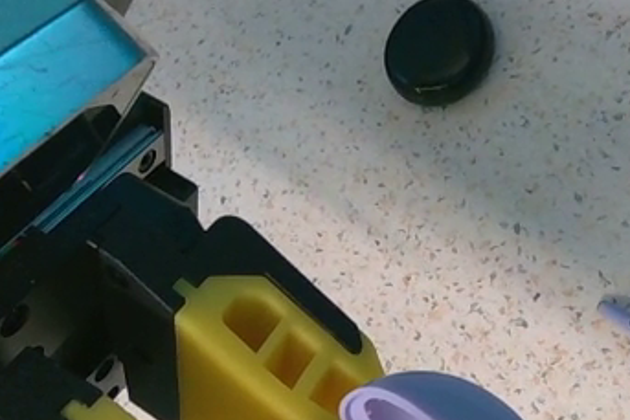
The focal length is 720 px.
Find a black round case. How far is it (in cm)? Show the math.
Pixel: (439, 50)
Edges: (397, 92), (480, 9)
Size in the image = sqrt((480 - 397)^2 + (92 - 9)^2) = 117 px
True size ≈ 4.8 cm
Distance from the camera = focal length * true size / size in the image = 720 * 4.8 / 117 = 29.5 cm
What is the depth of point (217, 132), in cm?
38.0
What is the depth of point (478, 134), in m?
0.308
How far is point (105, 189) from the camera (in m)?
0.139
